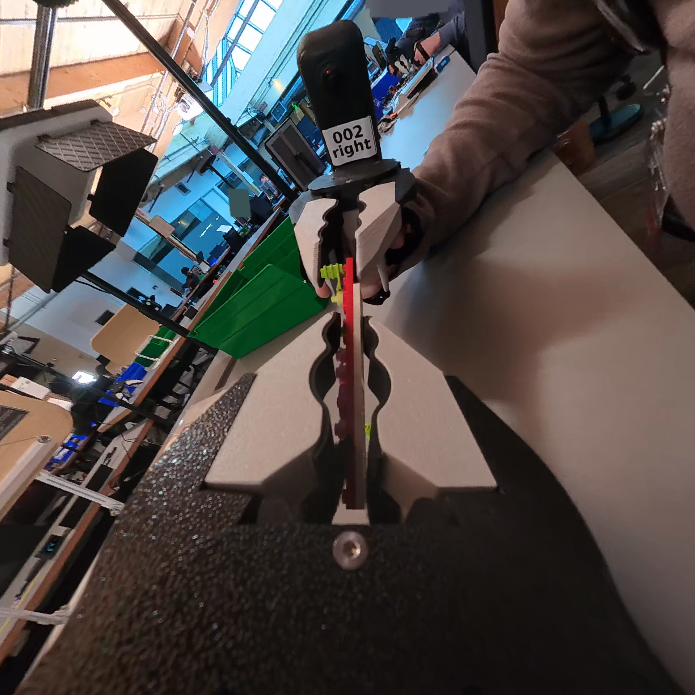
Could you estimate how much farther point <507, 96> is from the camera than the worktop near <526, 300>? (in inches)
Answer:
Roughly 2.5 in.
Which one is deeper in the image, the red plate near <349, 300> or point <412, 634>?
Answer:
The red plate near <349, 300>.
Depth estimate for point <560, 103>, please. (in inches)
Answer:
Roughly 10.2 in.
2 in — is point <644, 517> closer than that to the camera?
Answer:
No.
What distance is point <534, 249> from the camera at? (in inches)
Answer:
Roughly 8.7 in.
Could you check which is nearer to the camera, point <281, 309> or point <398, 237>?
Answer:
Point <398, 237>.
